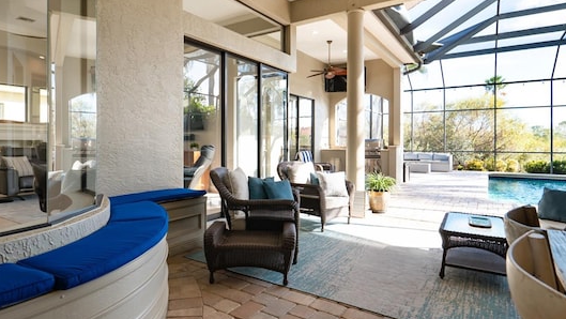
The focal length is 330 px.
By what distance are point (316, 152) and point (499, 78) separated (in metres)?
7.56

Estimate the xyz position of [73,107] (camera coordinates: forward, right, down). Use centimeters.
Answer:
(277, -180, -45)

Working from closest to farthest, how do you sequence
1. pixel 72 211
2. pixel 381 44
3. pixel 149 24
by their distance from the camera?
pixel 72 211, pixel 149 24, pixel 381 44

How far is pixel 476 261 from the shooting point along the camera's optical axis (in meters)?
3.13

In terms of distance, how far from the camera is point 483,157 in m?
13.5

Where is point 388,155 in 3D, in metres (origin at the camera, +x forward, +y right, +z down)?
(9.95, 3.11, -0.12)

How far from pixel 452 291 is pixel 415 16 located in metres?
7.74

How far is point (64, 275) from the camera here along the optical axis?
54.3 inches

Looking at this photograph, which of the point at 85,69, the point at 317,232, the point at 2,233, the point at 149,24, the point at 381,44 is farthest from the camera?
the point at 381,44

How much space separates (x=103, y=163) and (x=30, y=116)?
832 millimetres

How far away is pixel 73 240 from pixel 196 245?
1993 millimetres

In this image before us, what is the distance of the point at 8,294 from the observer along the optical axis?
3.95 feet

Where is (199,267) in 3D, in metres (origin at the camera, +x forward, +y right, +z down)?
(3.18, -0.80, 1.02)

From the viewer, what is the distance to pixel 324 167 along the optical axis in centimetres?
928

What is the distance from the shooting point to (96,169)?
312cm

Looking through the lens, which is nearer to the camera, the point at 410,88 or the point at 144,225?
the point at 144,225

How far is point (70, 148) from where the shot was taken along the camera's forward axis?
2647 millimetres

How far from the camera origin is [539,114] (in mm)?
12349

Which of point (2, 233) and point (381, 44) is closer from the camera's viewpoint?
point (2, 233)

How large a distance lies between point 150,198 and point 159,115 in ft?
3.46

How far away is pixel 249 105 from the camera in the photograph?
589cm

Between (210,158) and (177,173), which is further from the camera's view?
(210,158)

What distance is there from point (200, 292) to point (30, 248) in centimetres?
134
